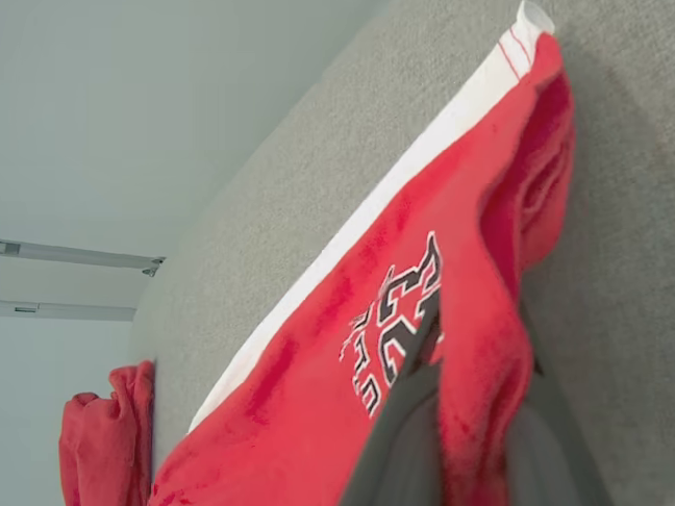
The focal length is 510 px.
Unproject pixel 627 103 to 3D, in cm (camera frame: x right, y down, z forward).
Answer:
(7.7, -4.0, 12.4)

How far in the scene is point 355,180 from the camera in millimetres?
237

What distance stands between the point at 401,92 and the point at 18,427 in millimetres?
931

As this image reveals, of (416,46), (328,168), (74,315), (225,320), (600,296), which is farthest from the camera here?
(74,315)

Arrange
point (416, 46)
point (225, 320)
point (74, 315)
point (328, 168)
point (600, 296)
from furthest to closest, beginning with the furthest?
1. point (74, 315)
2. point (225, 320)
3. point (328, 168)
4. point (416, 46)
5. point (600, 296)

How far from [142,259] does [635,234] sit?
105.6 centimetres

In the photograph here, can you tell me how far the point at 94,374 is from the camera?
38.30 inches

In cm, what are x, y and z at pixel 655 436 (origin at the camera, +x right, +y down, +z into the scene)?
(7.5, 4.4, 10.8)

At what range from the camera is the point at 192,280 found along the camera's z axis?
0.434 meters

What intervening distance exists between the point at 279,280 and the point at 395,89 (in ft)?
0.401

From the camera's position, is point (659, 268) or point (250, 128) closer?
point (659, 268)

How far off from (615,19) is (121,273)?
3.429 feet

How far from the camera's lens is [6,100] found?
677 millimetres

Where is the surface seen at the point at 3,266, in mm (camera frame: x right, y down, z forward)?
(-549, 22, 985)

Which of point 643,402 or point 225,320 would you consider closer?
point 643,402

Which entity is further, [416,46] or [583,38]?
[416,46]

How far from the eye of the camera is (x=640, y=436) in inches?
4.38

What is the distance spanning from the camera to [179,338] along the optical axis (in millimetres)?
436

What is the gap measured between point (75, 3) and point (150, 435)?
1.366 feet

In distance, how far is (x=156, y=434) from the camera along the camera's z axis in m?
0.458

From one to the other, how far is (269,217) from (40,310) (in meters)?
0.810

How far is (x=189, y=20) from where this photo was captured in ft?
1.893

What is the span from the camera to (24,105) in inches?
27.04
